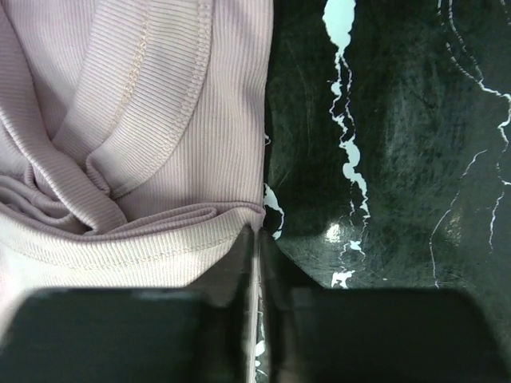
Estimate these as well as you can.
Figure out the distance from the fingertips to the pink cloth at column 120, row 104. Answer in centimeters. Tell me briefly. It measures 8.2 centimeters.
